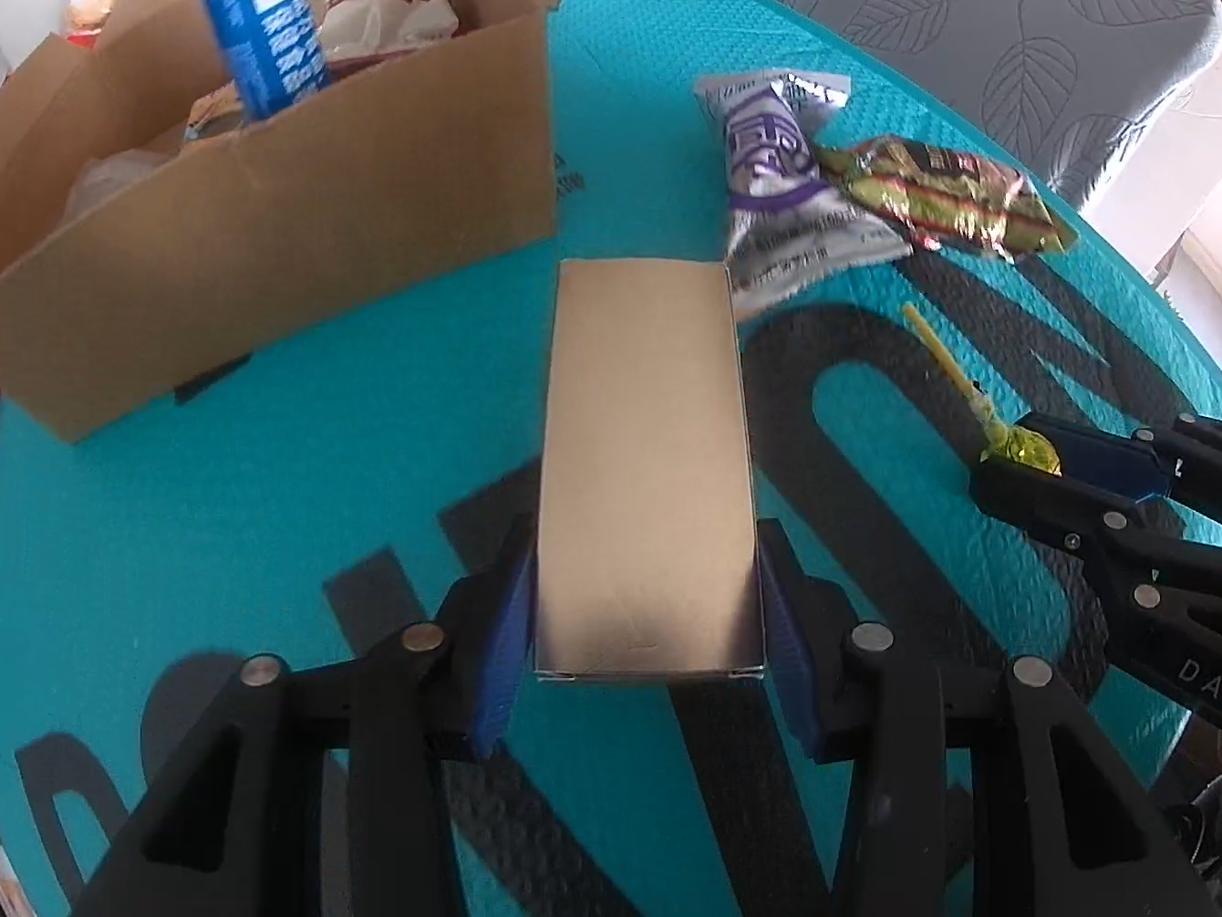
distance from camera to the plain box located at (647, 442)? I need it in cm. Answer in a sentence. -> Relative to the camera, the plain box located at (647, 442) sits at a depth of 11.6 centimeters.
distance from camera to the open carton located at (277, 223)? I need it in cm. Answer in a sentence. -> Relative to the camera, the open carton located at (277, 223) sits at a depth of 12.9 centimeters.
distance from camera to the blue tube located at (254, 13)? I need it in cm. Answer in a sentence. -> Relative to the camera, the blue tube located at (254, 13) sits at a depth of 9.3 centimeters.
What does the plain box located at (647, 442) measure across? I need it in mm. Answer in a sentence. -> Side to side, the width of the plain box located at (647, 442) is about 43 millimeters.
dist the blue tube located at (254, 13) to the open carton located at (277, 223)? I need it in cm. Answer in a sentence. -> As the crow flies, the blue tube located at (254, 13) to the open carton located at (277, 223) is 6.1 centimeters.
